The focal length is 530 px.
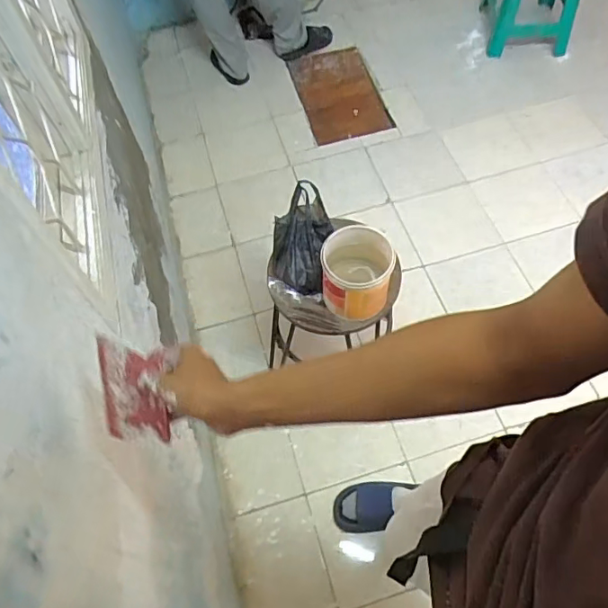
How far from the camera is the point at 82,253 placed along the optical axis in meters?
0.976

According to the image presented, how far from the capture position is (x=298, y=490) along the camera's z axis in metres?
1.531

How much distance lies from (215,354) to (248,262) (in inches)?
14.59

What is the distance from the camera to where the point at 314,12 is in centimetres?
248.6

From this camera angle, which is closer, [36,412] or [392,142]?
[36,412]

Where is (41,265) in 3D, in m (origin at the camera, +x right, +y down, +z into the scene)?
(-0.341, -0.050, 0.691)

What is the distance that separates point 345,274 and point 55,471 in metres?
0.744

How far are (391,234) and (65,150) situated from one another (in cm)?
110.9

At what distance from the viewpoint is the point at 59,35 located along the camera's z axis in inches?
50.57

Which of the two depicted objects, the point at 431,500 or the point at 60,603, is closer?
the point at 60,603

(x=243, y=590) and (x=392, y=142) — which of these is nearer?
(x=243, y=590)

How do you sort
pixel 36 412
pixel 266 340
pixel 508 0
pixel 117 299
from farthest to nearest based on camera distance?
pixel 508 0 > pixel 266 340 > pixel 117 299 > pixel 36 412

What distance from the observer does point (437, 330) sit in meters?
0.448

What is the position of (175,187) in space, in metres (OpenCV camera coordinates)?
(-0.516, -0.469, 2.139)

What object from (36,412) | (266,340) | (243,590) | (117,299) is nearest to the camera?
(36,412)

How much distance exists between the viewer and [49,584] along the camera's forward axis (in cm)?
49.8

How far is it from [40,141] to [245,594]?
3.751 ft

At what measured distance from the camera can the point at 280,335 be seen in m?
1.487

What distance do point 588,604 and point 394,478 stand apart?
1.228m

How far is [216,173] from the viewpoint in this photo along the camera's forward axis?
6.844 feet

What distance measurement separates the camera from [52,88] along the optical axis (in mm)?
1026

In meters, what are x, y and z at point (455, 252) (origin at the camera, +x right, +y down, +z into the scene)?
(0.511, -0.174, 1.794)
